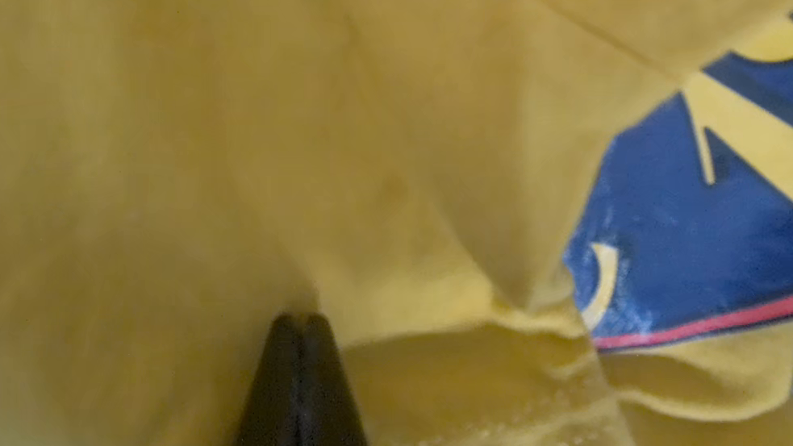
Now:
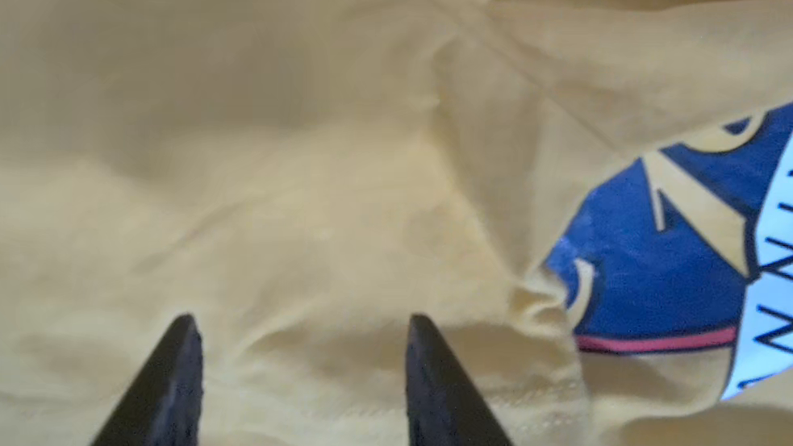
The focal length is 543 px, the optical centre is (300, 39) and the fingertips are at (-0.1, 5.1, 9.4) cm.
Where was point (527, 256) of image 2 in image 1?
[528, 270]
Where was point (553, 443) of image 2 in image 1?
out of view
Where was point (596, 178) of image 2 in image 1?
[619, 122]
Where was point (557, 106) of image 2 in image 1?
[546, 8]
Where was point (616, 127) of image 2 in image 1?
[649, 28]
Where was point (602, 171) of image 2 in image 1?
[627, 109]
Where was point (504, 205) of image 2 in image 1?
[483, 192]
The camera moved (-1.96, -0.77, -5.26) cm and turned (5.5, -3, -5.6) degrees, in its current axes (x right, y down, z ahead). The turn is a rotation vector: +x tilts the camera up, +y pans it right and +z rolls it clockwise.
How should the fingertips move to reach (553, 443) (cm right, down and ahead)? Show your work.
Match in image 1: out of view, so can't triangulate
Estimated depth ≈ 14.5 cm
Right of the camera ≈ 6.8 cm
Down from the camera ≈ 10.1 cm
From the fingertips = (right, down, depth) - fingertips = (6.8, 10.1, 14.5) - (-0.1, 5.1, 9.4) = (6.9, 5.0, 5.1) cm
Would the fingertips close on that exact spot? no
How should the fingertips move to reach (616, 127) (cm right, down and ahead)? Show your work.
Match in image 1: (649, 28)
Lens distortion: small
Without the rotation = (649, 28) rotated by (-5.5, 3, 5.6) degrees = (690, 118)
Disparity in x = 690 - 616 = 74 px
Pixels from centre = 690 - 300 = 390 px
Depth = (focal length × move right - pixels from centre × move ahead) / disparity = (543 × (-1.96) - 390 × (-5.26)) / 74 = (-1064.28 - (-2051.4)) / 74 = 987.12 / 74 = 13.3 cm
Right of the camera ≈ 7.7 cm
Down from the camera ≈ 2.0 cm
From the fingertips = (right, down, depth) - fingertips = (7.7, 2.0, 13.3) - (-0.1, 5.1, 9.4) = (7.8, -3.1, 3.9) cm
Would the fingertips close on that exact spot? no
